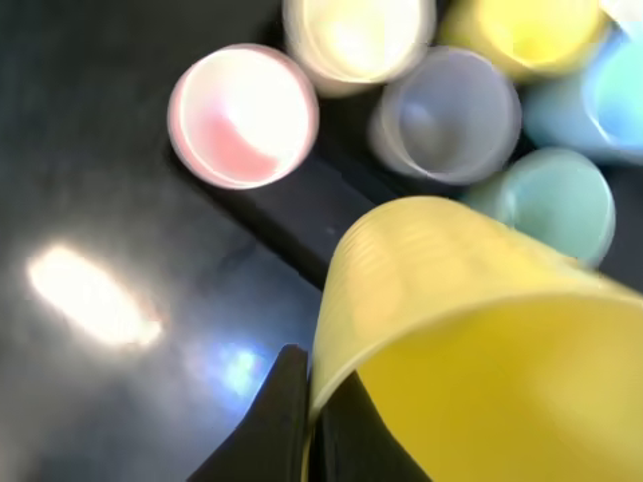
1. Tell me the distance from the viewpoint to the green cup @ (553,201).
0.278 m
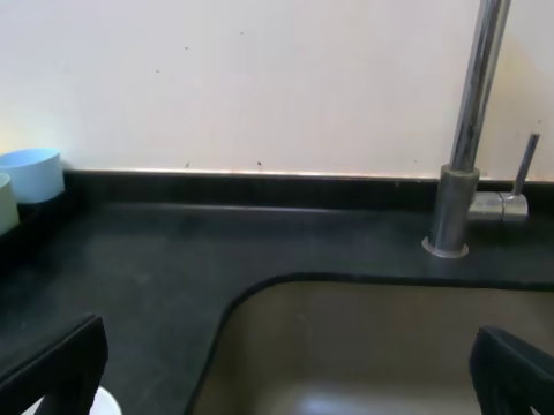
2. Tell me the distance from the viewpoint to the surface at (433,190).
0.468 m
